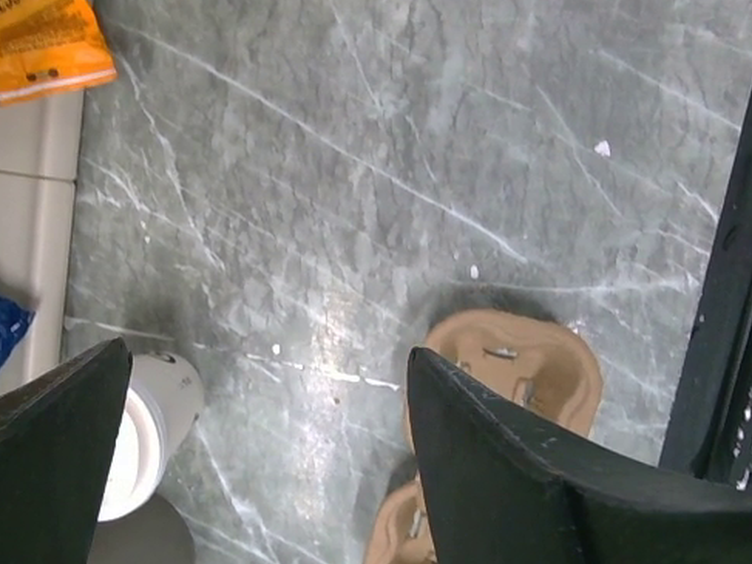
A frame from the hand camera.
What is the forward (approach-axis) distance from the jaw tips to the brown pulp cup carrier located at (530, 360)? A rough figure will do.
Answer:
~13 cm
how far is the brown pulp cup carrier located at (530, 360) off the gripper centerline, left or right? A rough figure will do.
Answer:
Right by 16 cm
